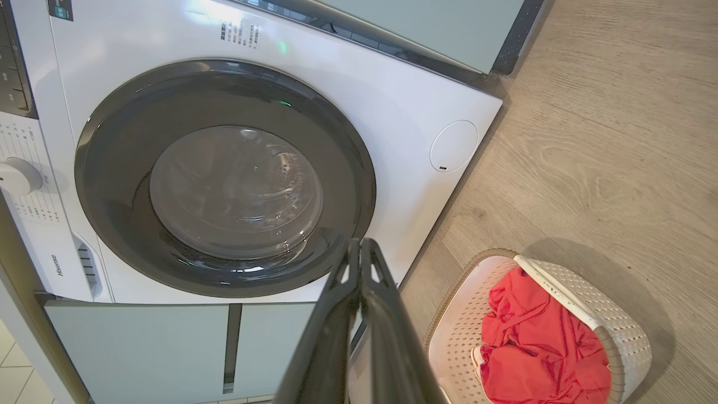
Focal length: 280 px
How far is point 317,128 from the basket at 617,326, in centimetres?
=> 46.2 centimetres
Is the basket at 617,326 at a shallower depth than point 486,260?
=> yes
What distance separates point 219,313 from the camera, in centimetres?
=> Close to 69.1 centimetres.
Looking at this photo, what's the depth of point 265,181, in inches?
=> The camera is 20.9 inches from point 265,181.
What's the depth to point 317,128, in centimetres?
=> It's 44.8 centimetres away.
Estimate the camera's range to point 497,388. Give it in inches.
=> Looks like 17.4 inches.
